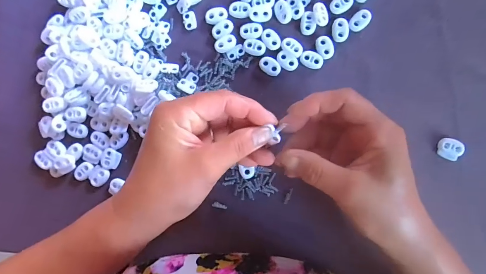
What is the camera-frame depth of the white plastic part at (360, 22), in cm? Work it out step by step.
Edges: (350, 30), (369, 11)
Actual span across the view ≈ 2.6 cm
Span in the image = √((369 - 350)² + (30 - 11)²) = 27 px
Focal length ≈ 290 px
Depth = focal length · actual span / span in the image = 290 · 2.6 / 27 = 27.9 cm
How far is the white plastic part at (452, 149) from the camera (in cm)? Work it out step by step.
Edges: (436, 149), (465, 149)
Actual span across the view ≈ 2.6 cm
Span in the image = 465 - 436 = 29 px
Depth = focal length · actual span / span in the image = 290 · 2.6 / 29 = 26.0 cm
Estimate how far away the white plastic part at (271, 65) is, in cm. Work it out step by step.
Edges: (260, 59), (279, 73)
Actual span across the view ≈ 2.4 cm
Span in the image = √((279 - 260)² + (73 - 59)²) = 24 px
Depth = focal length · actual span / span in the image = 290 · 2.4 / 24 = 29.0 cm
